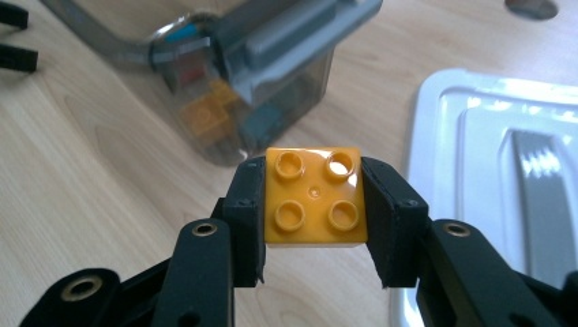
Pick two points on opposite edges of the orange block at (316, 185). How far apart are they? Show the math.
Actual size: about 3.1 cm
Edge pixels: (316, 149), (316, 244)
Size in the image = 244 - 149 = 95 px
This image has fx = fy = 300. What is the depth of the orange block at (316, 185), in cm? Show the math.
Distance = focal length * actual size / size in the image = 300 * 3.1 / 95 = 9.8 cm
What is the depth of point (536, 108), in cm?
23.6
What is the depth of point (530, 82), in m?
0.247
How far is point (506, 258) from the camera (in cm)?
18.0
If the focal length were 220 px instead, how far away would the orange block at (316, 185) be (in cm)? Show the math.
Distance = focal length * actual size / size in the image = 220 * 3.1 / 95 = 7.2 cm
